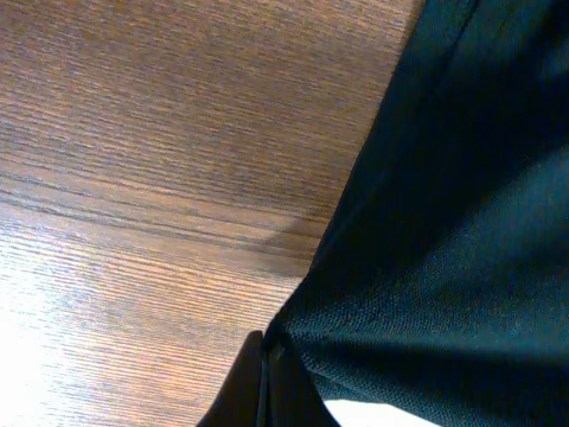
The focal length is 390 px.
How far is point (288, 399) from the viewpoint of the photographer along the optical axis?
62mm

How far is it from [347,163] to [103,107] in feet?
0.357

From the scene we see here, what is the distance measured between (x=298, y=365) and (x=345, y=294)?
0.112 meters

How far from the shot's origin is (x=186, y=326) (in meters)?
0.191

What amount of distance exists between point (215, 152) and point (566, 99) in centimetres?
16.1

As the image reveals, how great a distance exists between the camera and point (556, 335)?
21.0 centimetres

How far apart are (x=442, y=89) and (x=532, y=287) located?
0.371ft

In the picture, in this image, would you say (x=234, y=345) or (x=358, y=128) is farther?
(x=234, y=345)

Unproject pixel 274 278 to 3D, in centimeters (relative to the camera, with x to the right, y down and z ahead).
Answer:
(-0.5, 3.1, 18.8)

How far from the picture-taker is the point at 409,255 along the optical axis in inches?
7.26

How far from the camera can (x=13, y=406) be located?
0.637 feet

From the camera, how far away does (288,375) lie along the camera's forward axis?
0.227 ft

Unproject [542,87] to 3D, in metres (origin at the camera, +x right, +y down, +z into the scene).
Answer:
(0.116, -0.057, 0.176)

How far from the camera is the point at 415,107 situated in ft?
0.571

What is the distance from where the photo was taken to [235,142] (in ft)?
0.555

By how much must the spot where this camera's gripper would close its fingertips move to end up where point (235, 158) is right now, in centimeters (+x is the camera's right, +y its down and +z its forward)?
(-1.8, -5.8, 7.6)

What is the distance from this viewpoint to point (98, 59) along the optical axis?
15.5 cm

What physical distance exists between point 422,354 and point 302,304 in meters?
0.073

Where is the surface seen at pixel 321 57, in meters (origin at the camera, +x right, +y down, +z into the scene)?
(0.016, -0.066, 0.163)

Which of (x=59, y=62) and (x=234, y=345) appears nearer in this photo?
(x=59, y=62)

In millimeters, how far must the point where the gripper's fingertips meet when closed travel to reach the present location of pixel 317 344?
96

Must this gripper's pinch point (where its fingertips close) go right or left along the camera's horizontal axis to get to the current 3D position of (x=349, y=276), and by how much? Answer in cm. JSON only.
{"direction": "right", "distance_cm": 3.4}

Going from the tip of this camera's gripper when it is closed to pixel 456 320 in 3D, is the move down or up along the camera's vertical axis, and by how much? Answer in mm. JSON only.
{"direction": "down", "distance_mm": 21}

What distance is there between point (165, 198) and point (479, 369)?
0.617 ft

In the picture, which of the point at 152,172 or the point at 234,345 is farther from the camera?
the point at 234,345
